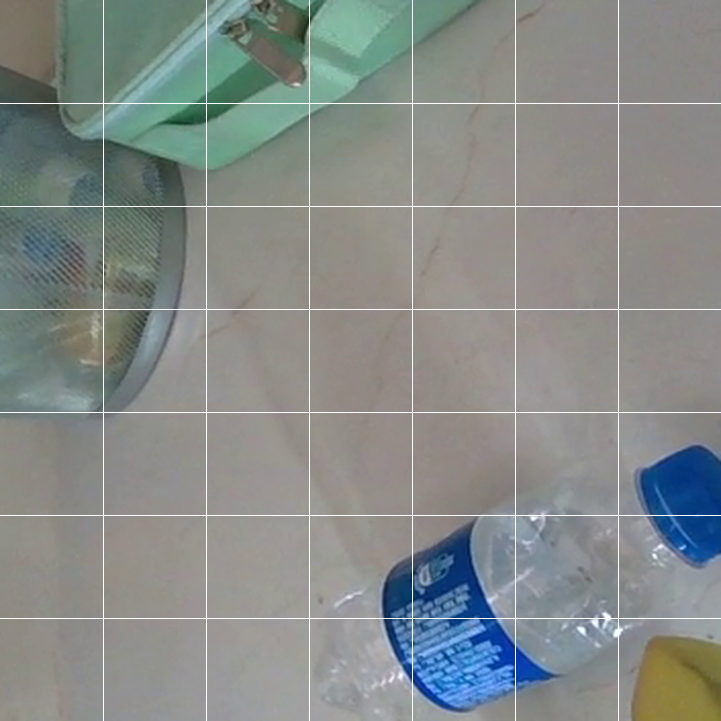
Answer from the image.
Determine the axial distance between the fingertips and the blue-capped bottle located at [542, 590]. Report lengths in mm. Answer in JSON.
{"result_mm": 115}
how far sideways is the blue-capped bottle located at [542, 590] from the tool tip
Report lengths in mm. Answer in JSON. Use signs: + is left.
{"left_mm": -71}
